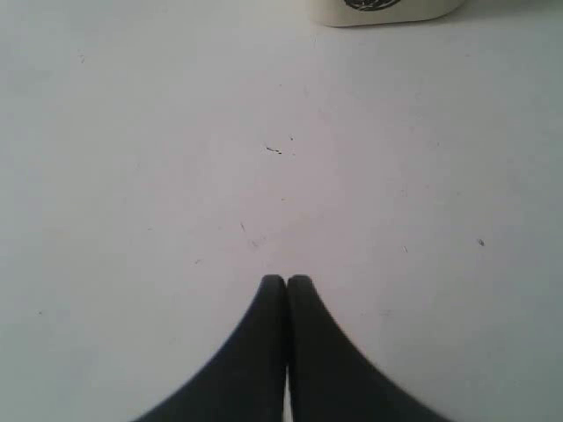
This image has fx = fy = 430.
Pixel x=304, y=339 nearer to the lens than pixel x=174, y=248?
yes

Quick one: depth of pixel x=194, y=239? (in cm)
26.8 centimetres

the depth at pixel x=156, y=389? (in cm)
21.1 centimetres

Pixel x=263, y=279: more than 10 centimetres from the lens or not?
yes

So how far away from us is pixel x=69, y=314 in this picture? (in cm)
24.6 centimetres

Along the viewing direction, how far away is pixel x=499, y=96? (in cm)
31.6 centimetres

